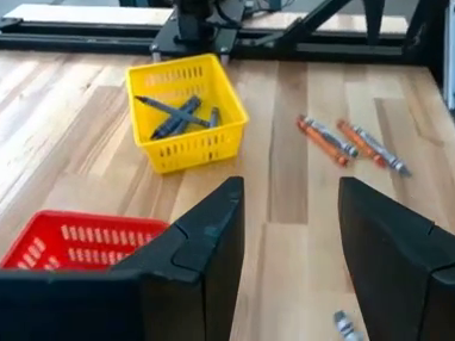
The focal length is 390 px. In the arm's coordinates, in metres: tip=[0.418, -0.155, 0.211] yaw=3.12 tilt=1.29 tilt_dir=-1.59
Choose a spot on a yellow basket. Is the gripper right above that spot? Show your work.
Yellow basket: pixel (172, 80)
Spot straight below the gripper: below the picture
Offset right in the picture ≈ -0.127 m
Offset up in the picture ≈ 0.363 m
Picture right, in the arm's axes = (cos(yaw), sin(yaw)) = (cos(3.12), sin(3.12)) = (-1.000, 0.022)
Picture up, in the arm's axes = (-sin(yaw), cos(yaw)) = (-0.022, -1.000)
Move = offset right × picture right + offset up × picture up = -0.127 × (-1.000, 0.022) + 0.363 × (-0.022, -1.000) = (0.119, -0.366) m
Goal = tip + move = (0.418, -0.155) + (0.119, -0.366) = (0.537, -0.521) m
Length of the move = √(0.119² + (-0.366)²) = 0.385 m
Lined up (within 0.02 m)? 0.385 ≥ 0.02, so no
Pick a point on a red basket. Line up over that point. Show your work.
Red basket: pixel (69, 240)
Spot straight below the gripper: below the picture
Offset right in the picture ≈ -0.167 m
Offset up in the picture ≈ 0.122 m
Picture right, in the arm's axes = (cos(yaw), sin(yaw)) = (cos(3.12), sin(3.12)) = (-1.000, 0.022)
Picture up, in the arm's axes = (-sin(yaw), cos(yaw)) = (-0.022, -1.000)
Move = offset right × picture right + offset up × picture up = -0.167 × (-1.000, 0.022) + 0.122 × (-0.022, -1.000) = (0.164, -0.126) m
Goal = tip + move = (0.418, -0.155) + (0.164, -0.126) = (0.582, -0.281) m
Length of the move = √(0.164² + (-0.126)²) = 0.207 m
Already lined up (within 0.02 m)? 0.207 ≥ 0.02, so no
